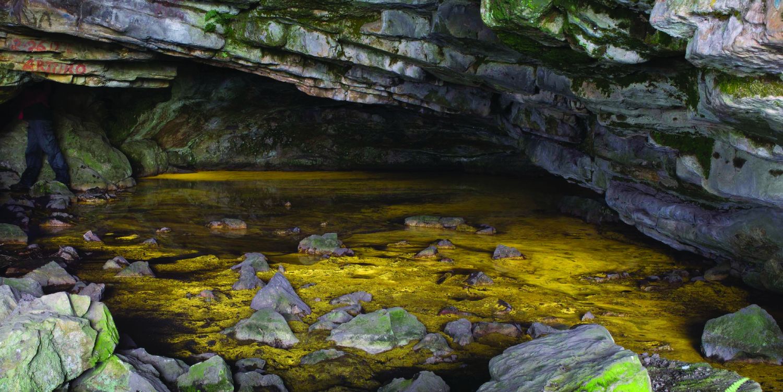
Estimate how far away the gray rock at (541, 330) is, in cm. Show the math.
Opposite edges: (531, 337), (560, 329)
Real size ~ 31.3 cm
Size in pixels = sqrt((560 - 531)**2 + (337 - 329)**2) = 30 px
Focal length ~ 600 px
Depth = focal length * real size / size in pixels = 600 * 31.3 / 30 = 626.0 cm
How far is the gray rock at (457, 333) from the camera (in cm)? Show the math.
Opposite edges: (443, 332), (472, 332)
Real size ~ 29.6 cm
Size in pixels = 472 - 443 = 29 px
Depth = focal length * real size / size in pixels = 600 * 29.6 / 29 = 612.4 cm
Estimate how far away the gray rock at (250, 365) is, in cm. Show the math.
Opposite edges: (234, 364), (266, 365)
Real size ~ 28.1 cm
Size in pixels = sqrt((266 - 234)**2 + (365 - 364)**2) = 32 px
Depth = focal length * real size / size in pixels = 600 * 28.1 / 32 = 526.9 cm
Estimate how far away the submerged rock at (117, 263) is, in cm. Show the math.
Opposite edges: (102, 266), (130, 264)
Real size ~ 36.8 cm
Size in pixels = sqrt((130 - 102)**2 + (266 - 264)**2) = 28 px
Depth = focal length * real size / size in pixels = 600 * 36.8 / 28 = 788.6 cm
